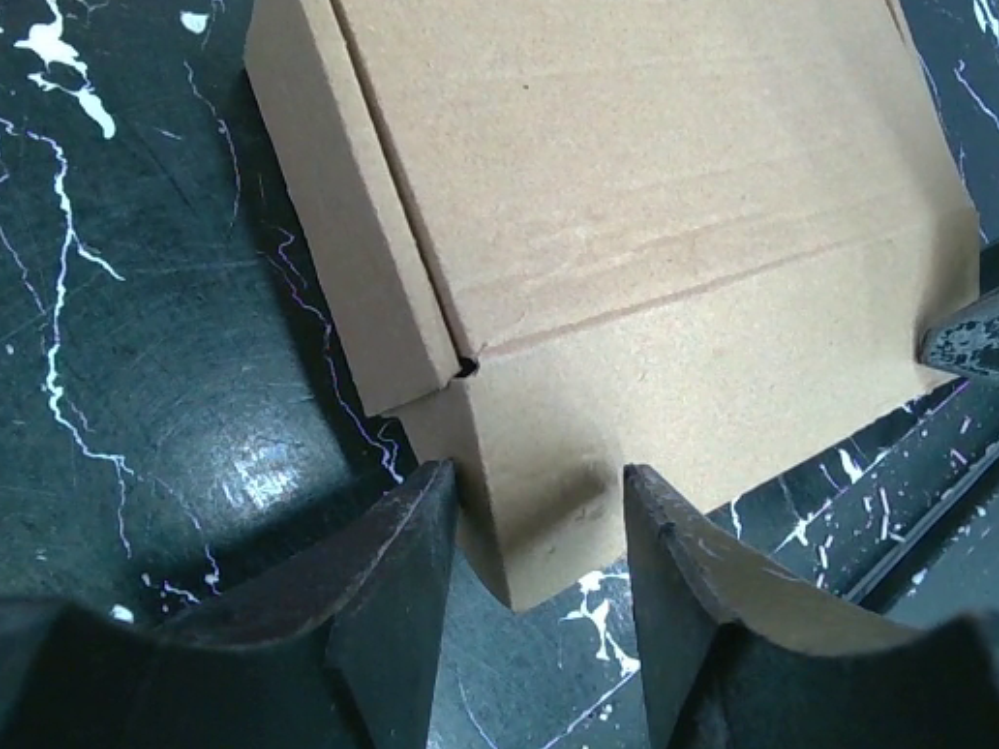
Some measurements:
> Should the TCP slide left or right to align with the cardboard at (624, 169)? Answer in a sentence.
Measured against the claw, the cardboard at (624, 169) lies right.
